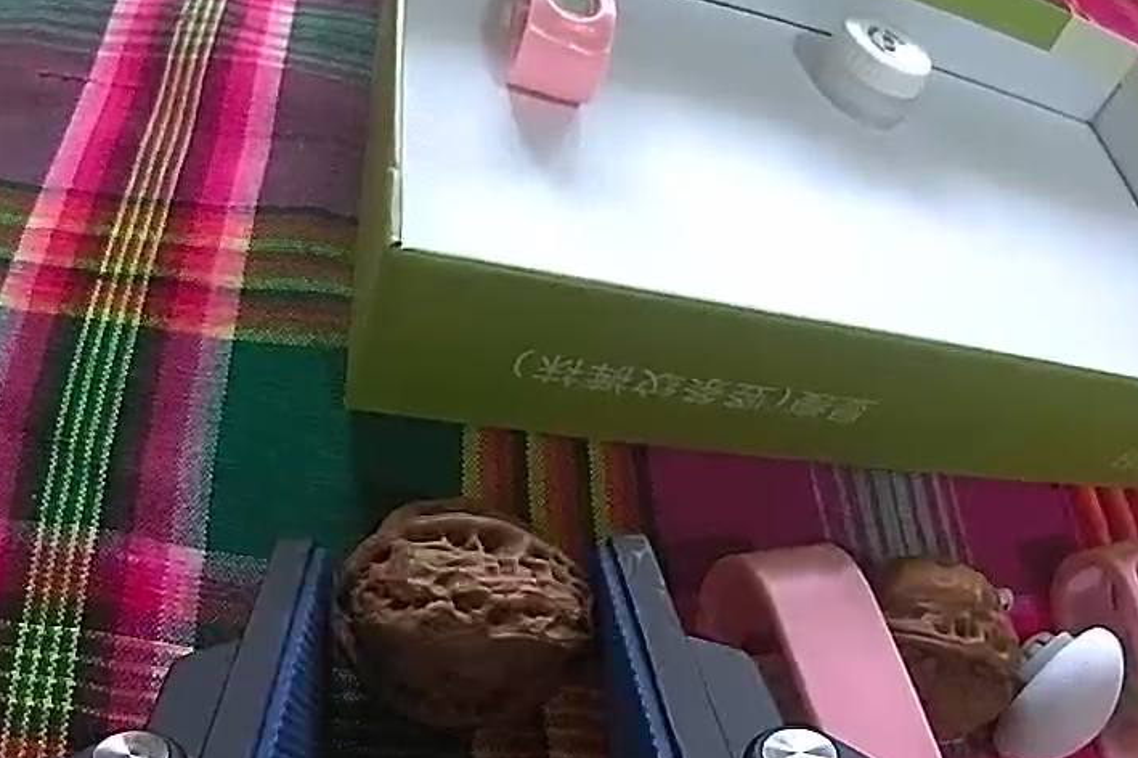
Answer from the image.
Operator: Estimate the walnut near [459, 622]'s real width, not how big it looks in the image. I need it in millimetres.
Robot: 30 mm
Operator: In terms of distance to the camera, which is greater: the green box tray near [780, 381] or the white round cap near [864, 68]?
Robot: the white round cap
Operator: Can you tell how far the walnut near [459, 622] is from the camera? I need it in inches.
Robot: 4 in
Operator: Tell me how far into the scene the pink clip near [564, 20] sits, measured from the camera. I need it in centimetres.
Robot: 19 cm
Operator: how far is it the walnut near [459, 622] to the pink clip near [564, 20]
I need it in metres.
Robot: 0.13 m
